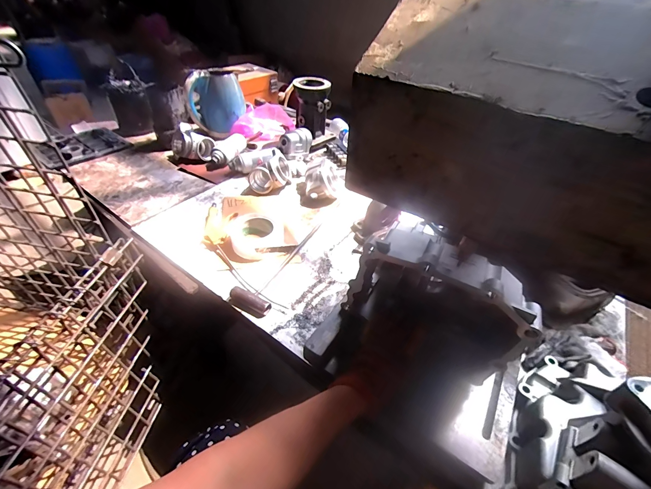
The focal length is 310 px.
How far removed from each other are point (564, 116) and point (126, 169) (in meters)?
1.090

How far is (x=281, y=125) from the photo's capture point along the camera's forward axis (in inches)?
48.77

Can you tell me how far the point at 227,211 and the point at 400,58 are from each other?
0.679 metres

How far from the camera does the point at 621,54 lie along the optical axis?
0.627 ft

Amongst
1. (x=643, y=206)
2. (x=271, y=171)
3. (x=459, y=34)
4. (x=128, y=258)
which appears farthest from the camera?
(x=271, y=171)

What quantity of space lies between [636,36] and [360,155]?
0.192m

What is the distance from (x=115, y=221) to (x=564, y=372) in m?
0.989

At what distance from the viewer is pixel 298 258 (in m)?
0.697

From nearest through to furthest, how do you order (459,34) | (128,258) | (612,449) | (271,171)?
(459,34)
(612,449)
(128,258)
(271,171)

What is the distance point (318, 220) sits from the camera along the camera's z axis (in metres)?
0.821

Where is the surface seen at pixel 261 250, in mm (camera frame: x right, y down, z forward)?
(-141, 13, 674)

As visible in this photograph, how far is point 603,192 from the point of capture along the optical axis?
0.632 ft

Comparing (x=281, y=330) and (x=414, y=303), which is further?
(x=281, y=330)

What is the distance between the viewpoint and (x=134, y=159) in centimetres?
100.0

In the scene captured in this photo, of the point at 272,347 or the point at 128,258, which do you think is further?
the point at 272,347

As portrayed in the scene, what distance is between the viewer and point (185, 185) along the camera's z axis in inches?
35.82

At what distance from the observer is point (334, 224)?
0.800 meters

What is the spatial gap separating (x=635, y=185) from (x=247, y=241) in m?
0.650

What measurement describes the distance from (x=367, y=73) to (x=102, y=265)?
0.613 meters

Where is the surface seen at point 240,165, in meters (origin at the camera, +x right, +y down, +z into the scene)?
(-0.256, -0.240, 0.926)

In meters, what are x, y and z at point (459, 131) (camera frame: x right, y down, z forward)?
(0.095, -0.080, 0.217)

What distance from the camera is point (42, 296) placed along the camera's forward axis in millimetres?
869

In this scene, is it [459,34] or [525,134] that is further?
[459,34]
